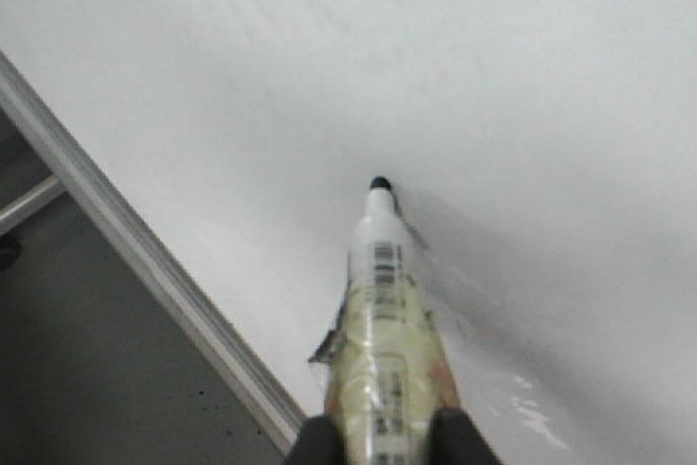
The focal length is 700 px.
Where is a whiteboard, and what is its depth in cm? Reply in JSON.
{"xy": [602, 125], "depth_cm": 12.9}
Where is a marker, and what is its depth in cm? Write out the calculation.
Location: (390, 380)
Edges: (326, 406), (444, 406)
Apparent span = 444 − 326 = 118 px
Physical span ≈ 1.9 cm
Distance from the camera = focal length × physical span ÷ apparent span = 700 × 1.9 ÷ 118 = 11.3 cm
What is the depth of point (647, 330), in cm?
13.8
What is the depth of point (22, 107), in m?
0.27
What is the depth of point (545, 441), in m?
0.17
